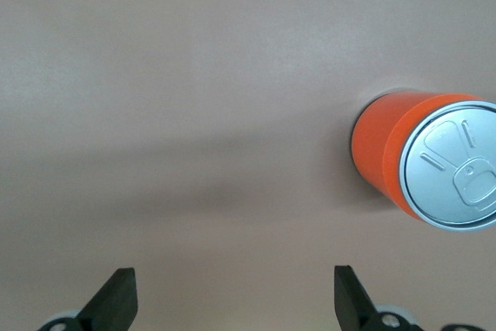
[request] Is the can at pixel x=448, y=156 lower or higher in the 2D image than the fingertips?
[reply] higher
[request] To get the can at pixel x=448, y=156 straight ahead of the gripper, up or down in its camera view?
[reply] up
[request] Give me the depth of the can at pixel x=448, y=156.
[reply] approximately 0.409 meters
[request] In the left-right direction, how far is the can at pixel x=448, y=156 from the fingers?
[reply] right 0.246 meters
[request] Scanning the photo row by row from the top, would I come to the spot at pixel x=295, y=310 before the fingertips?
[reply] no
